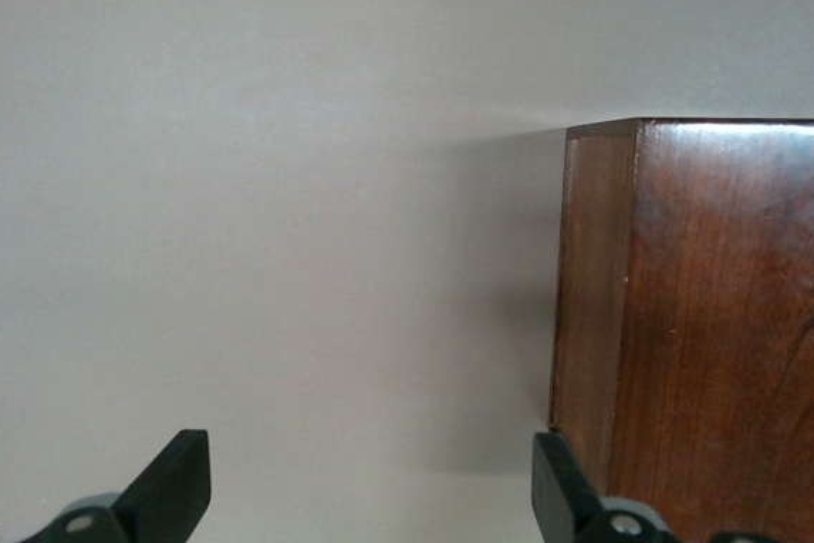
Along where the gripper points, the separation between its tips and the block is 24 centimetres.
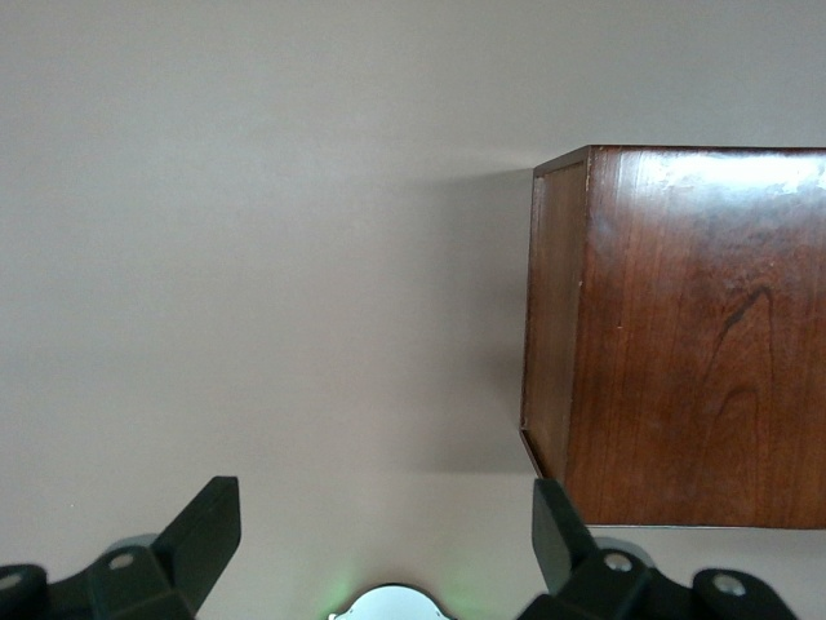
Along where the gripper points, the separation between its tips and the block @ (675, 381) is 28 centimetres.
